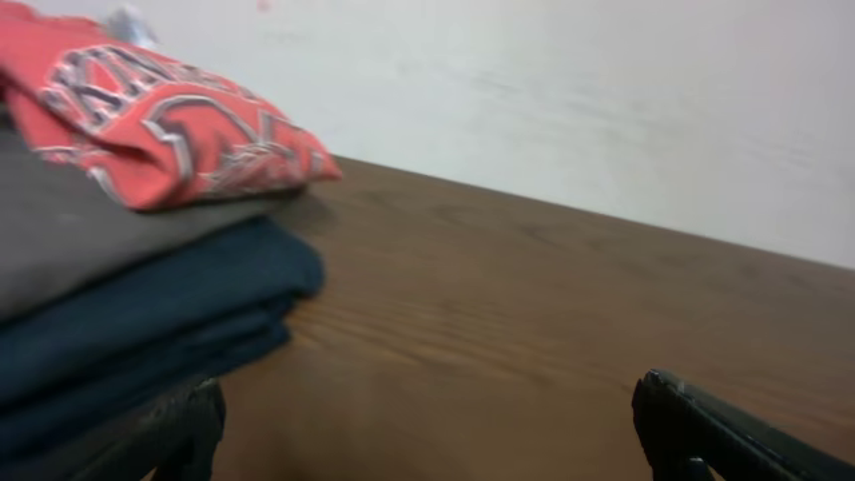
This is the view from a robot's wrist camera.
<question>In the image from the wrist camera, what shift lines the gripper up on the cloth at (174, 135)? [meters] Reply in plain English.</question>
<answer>0.142 metres left and 0.019 metres up to line up with the cloth at (174, 135).</answer>
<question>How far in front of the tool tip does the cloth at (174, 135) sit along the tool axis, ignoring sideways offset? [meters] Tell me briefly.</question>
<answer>Something like 0.169 metres.</answer>
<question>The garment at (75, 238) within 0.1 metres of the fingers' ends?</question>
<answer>no</answer>
